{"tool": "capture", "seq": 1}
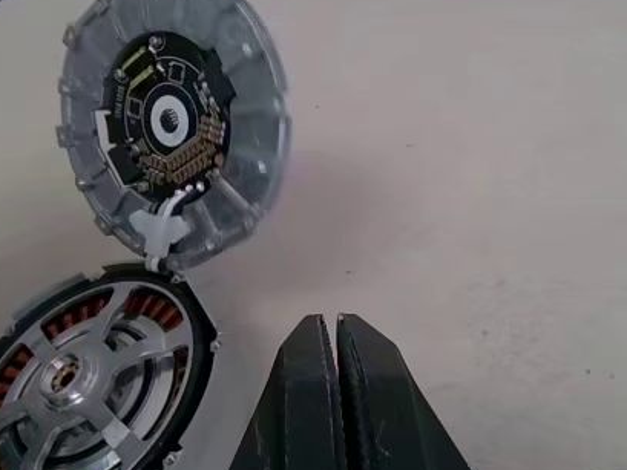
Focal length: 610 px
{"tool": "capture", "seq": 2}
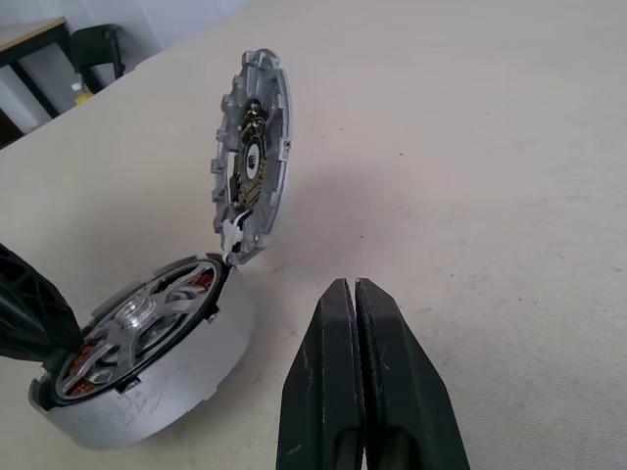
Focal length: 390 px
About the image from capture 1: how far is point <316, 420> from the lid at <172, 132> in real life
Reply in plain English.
The distance separating the lid at <172, 132> and point <316, 420> is roughly 12 cm.
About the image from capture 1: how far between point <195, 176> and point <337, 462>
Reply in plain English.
A straight line from point <195, 176> to point <337, 462> would be 12 cm long.
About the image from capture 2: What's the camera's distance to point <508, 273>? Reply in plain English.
The distance from the camera to point <508, 273> is 16 cm.
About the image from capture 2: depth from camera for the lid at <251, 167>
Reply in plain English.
The lid at <251, 167> appears at a camera distance of 16 cm.
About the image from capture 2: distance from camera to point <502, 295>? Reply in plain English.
Point <502, 295> is at a depth of 16 cm.
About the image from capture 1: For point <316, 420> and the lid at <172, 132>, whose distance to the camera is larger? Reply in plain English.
As for point <316, 420> and the lid at <172, 132>, the farther away is the lid at <172, 132>.
